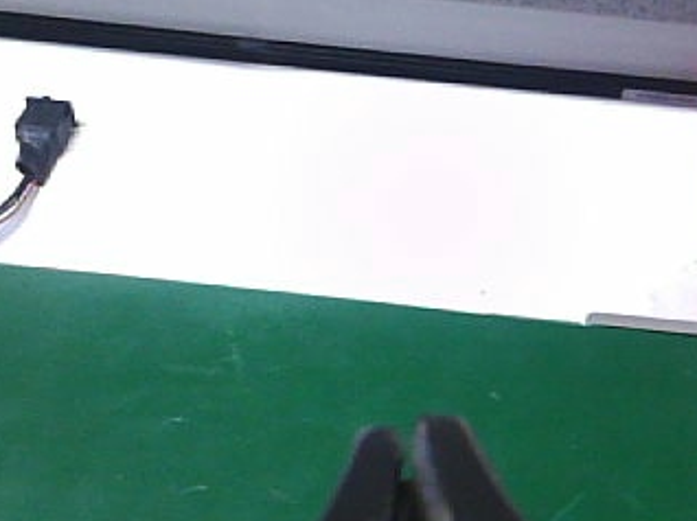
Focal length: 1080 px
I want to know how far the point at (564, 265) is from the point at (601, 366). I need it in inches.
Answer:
Approximately 4.4 inches.
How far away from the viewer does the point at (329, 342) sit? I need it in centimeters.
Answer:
Approximately 33.6 centimeters.
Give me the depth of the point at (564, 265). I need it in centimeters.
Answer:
Approximately 43.7 centimeters.
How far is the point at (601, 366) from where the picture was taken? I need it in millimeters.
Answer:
Approximately 329 millimeters.
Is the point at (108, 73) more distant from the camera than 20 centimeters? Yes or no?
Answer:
Yes.
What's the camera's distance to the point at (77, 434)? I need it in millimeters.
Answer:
Approximately 320 millimeters.
